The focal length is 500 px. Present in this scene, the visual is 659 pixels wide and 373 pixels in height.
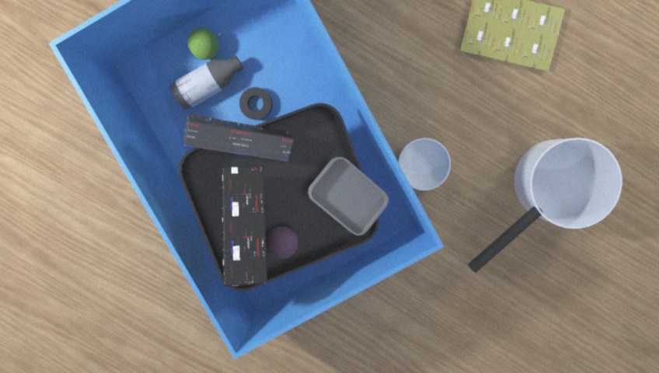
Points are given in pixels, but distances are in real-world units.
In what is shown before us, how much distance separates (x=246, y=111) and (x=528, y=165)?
56.2 centimetres

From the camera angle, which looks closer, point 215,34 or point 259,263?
point 259,263

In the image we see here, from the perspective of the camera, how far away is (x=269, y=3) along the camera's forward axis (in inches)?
39.69

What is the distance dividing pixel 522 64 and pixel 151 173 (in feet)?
2.453

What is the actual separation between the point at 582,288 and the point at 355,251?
0.481 meters

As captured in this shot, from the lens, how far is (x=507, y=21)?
995mm

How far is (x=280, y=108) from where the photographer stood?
102.6cm

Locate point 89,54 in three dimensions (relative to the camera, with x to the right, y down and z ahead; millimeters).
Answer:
(-436, -239, 911)

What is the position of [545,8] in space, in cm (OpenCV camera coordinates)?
(42.8, -35.3, 99.2)

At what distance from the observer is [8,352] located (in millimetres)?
1085

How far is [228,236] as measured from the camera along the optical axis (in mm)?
806

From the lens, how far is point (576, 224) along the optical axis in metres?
0.965

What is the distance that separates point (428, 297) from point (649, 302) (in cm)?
46.0

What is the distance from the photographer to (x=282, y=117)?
862 millimetres

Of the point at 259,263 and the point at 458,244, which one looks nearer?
the point at 259,263

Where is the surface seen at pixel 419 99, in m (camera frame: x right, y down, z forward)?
(0.183, -0.178, 1.022)

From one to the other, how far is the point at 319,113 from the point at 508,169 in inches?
16.30

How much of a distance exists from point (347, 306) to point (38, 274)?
0.662 metres

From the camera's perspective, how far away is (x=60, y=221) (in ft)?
3.472

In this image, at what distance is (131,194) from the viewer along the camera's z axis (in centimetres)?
105.0

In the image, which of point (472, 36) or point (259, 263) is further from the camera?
point (472, 36)
